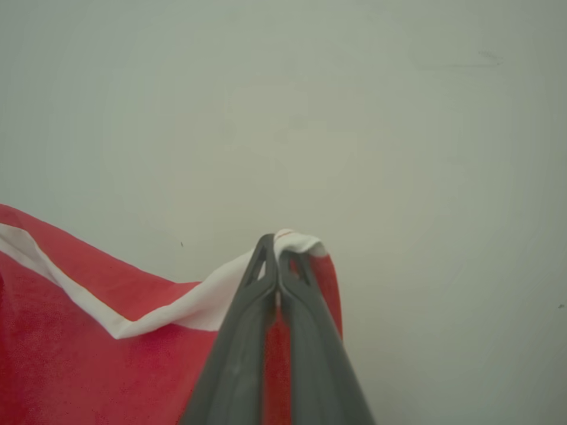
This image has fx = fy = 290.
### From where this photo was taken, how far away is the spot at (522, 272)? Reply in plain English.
Its depth is about 38.4 centimeters.

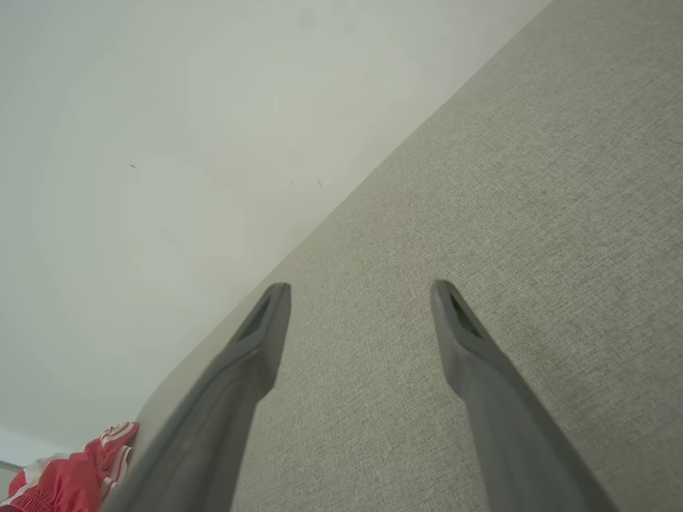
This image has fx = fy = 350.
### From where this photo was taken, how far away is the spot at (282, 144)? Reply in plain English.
Its depth is about 62.4 centimeters.

